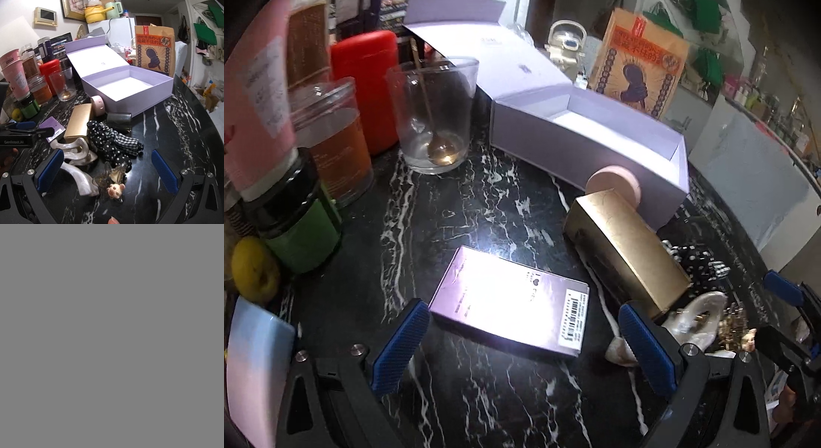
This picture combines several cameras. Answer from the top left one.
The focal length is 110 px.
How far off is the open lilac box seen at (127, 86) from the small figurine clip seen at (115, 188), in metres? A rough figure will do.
Roughly 0.34 m.
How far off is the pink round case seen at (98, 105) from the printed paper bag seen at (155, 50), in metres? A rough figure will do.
Roughly 0.30 m.
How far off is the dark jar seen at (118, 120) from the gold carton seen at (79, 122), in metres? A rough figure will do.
Roughly 0.08 m.
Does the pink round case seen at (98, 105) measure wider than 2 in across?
No
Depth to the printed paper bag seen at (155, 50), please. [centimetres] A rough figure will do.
It's about 31 cm away.
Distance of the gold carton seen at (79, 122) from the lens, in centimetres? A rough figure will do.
The camera is 20 cm from the gold carton seen at (79, 122).
